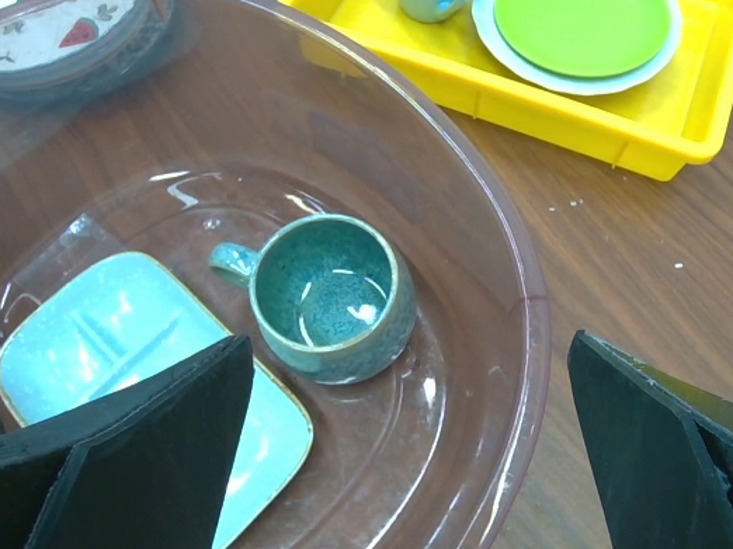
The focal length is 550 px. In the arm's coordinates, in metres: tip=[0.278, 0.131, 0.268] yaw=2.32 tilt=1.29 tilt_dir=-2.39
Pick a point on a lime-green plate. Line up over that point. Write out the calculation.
Lime-green plate: at (582, 14)
Going straight down, the gripper lands at: (412, 454)
Error right in the image ≈ 0.148 m
Error up in the image ≈ 0.366 m
Image right, in the arm's axes = (cos(yaw), sin(yaw)) = (cos(2.32), sin(2.32)) = (-0.681, 0.732)
Image up, in the arm's axes = (-sin(yaw), cos(yaw)) = (-0.732, -0.681)
Move = error right × image right + error up × image up = 0.148 × (-0.681, 0.732) + 0.366 × (-0.732, -0.681) = (-0.369, -0.141) m
Target = tip + move = (0.278, 0.131) + (-0.369, -0.141) = (-0.091, -0.010) m
Length of the move = √((-0.369)² + (-0.141)²) = 0.395 m
Lined up before moving (within 0.02 m)? 0.395 ≥ 0.02, so no
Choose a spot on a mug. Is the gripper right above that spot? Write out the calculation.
Mug: at (329, 285)
Going straight down, the gripper lands at: (412, 454)
Error right in the image ≈ -0.061 m
Error up in the image ≈ 0.115 m
Image right, in the arm's axes = (cos(yaw), sin(yaw)) = (cos(2.32), sin(2.32)) = (-0.681, 0.732)
Image up, in the arm's axes = (-sin(yaw), cos(yaw)) = (-0.732, -0.681)
Move = error right × image right + error up × image up = -0.061 × (-0.681, 0.732) + 0.115 × (-0.732, -0.681) = (-0.043, -0.123) m
Target = tip + move = (0.278, 0.131) + (-0.043, -0.123) = (0.235, 0.008) m
Length of the move = √((-0.043)² + (-0.123)²) = 0.130 m
Lined up (within 0.02 m)? 0.130 ≥ 0.02, so no
